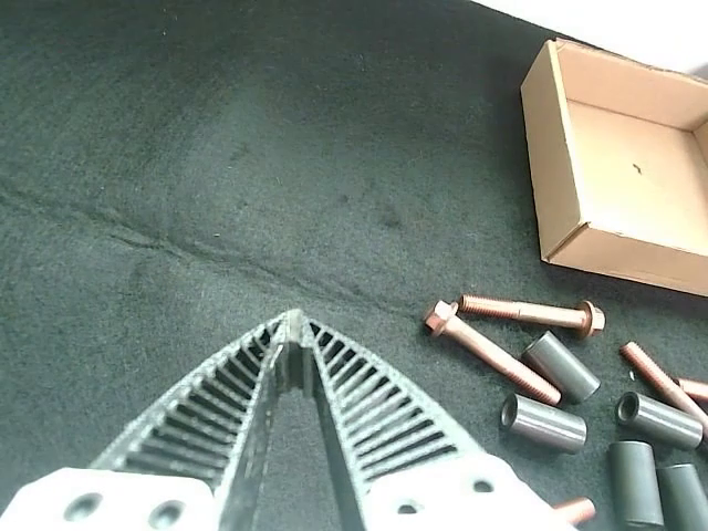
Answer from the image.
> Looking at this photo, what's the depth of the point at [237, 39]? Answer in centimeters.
31.6cm
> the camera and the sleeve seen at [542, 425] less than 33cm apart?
yep
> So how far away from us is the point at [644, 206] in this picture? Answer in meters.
0.311m
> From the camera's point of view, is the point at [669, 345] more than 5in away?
yep
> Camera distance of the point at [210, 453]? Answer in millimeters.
86mm
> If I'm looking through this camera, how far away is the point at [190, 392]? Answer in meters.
0.096m
